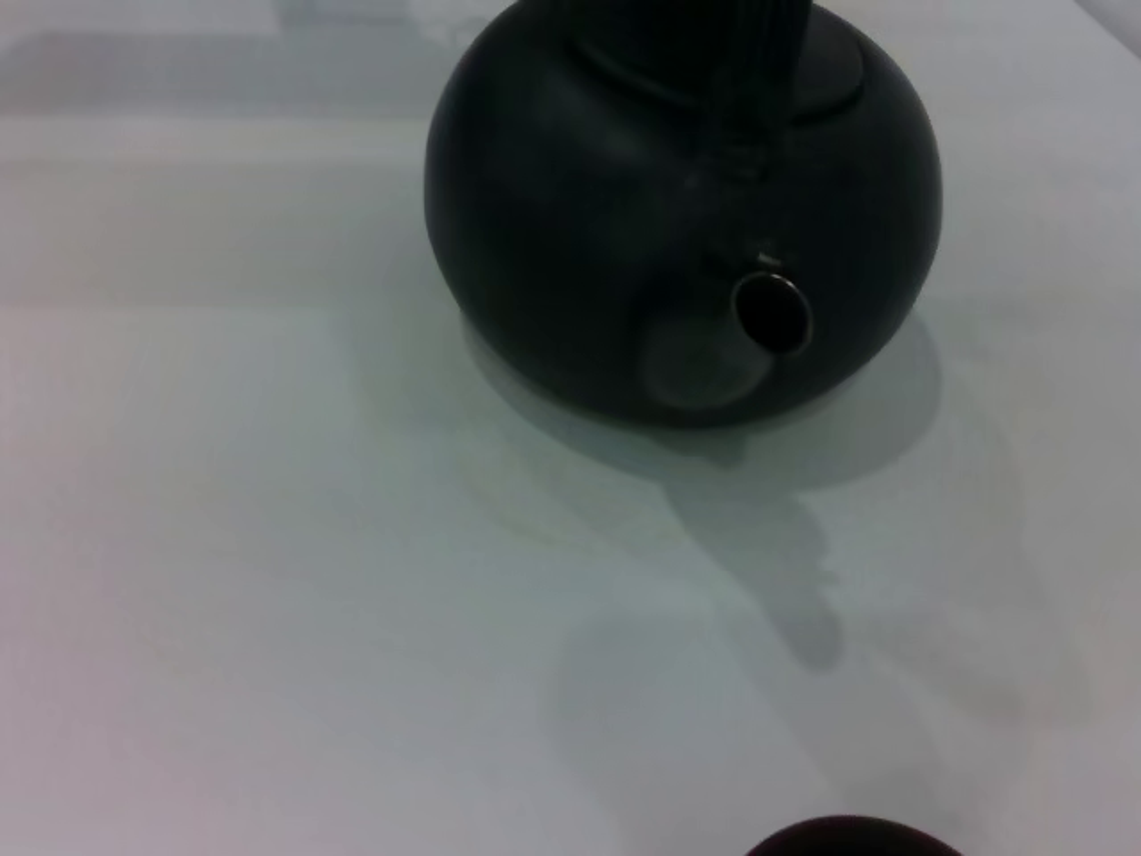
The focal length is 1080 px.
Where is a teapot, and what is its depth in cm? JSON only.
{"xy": [689, 195], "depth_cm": 22.9}
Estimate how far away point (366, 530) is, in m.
0.255
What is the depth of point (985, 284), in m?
0.359
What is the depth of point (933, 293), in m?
0.352
